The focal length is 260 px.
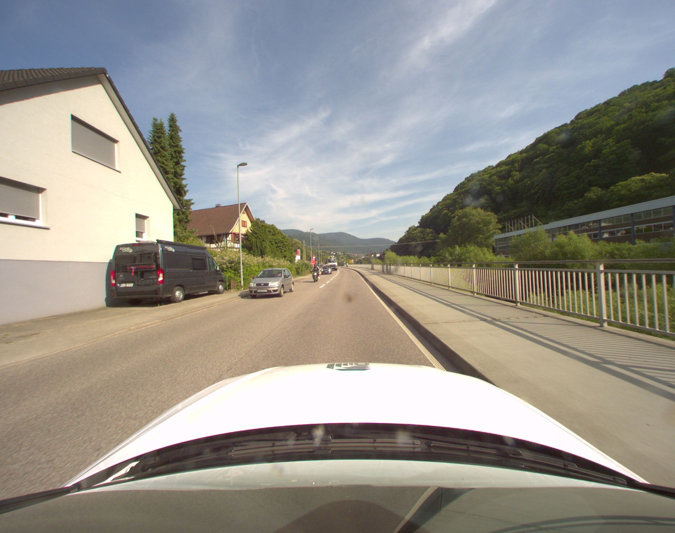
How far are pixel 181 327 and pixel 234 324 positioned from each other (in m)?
1.25

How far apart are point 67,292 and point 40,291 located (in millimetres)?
807

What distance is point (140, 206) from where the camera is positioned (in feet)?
41.1

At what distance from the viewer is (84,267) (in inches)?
385

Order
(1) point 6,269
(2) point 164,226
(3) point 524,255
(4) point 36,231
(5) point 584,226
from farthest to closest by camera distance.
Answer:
(5) point 584,226 > (3) point 524,255 > (2) point 164,226 > (4) point 36,231 > (1) point 6,269

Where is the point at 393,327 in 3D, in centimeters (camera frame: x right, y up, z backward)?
(135, -143, -623)

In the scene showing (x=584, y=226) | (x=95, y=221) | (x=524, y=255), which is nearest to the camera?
(x=95, y=221)

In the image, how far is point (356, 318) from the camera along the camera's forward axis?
741cm

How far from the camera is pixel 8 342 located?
566cm

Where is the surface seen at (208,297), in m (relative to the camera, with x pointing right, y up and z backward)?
(-6.26, -1.49, -12.96)

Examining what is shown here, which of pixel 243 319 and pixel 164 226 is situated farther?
pixel 164 226

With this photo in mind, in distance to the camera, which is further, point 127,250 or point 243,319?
point 127,250

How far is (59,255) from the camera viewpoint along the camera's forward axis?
29.2 ft

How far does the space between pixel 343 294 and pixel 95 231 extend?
10316mm

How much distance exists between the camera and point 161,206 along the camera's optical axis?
13935 mm

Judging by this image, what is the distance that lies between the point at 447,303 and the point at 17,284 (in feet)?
41.4

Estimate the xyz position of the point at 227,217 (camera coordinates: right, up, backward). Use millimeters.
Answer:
(-16433, 7361, -39883)

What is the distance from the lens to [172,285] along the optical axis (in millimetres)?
10442

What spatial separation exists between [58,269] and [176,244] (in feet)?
11.5

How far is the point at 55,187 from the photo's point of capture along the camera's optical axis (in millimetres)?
8895

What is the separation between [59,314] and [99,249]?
2660 millimetres

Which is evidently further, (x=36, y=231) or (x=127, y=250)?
(x=127, y=250)

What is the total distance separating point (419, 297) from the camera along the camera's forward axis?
9780 mm
